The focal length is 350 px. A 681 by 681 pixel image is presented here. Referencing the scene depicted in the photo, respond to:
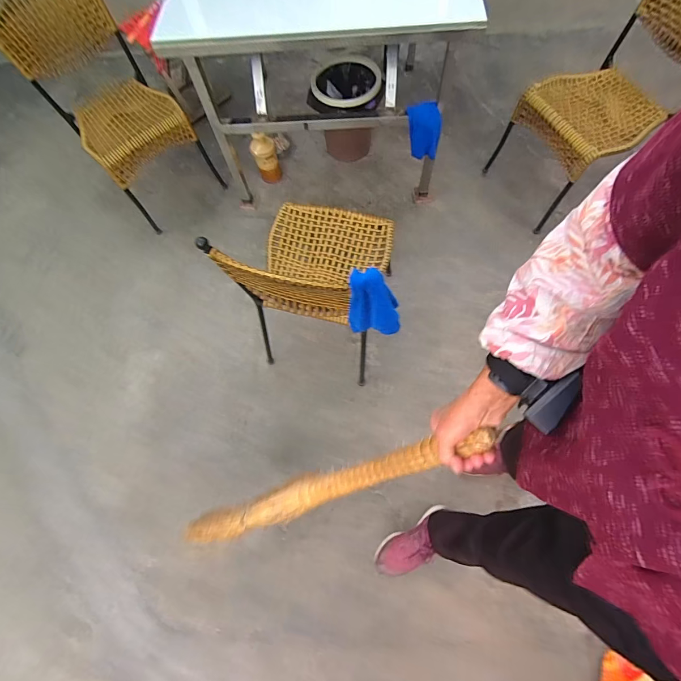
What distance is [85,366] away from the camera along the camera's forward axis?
1233mm

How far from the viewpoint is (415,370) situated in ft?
3.793

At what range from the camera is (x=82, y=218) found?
1.520m

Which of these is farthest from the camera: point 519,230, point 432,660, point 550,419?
point 519,230

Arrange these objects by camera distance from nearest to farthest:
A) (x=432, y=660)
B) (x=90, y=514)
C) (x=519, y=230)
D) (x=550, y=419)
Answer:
(x=550, y=419) < (x=432, y=660) < (x=90, y=514) < (x=519, y=230)

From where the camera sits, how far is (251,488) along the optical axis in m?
1.038

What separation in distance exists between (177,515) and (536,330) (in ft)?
3.569

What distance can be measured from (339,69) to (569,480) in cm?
159.6

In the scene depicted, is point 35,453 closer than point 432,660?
No

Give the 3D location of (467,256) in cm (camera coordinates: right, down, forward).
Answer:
(46.6, -30.6, 129.5)

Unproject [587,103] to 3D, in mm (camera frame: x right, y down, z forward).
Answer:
(757, -726, 1083)

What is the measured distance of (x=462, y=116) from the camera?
5.004ft

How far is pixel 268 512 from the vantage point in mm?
674

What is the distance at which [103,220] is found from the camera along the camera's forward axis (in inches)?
59.71

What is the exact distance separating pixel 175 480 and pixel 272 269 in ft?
2.274

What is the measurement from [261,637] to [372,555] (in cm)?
35.2

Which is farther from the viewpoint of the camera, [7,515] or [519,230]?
[519,230]

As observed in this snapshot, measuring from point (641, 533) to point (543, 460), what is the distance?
0.676 ft

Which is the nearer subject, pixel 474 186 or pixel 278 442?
pixel 278 442

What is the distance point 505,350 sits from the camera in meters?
0.341

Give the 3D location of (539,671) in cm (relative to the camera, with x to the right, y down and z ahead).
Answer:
(49.9, 83.1, 88.9)

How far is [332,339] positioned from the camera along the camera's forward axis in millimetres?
1208

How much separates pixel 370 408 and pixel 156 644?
2.765 ft
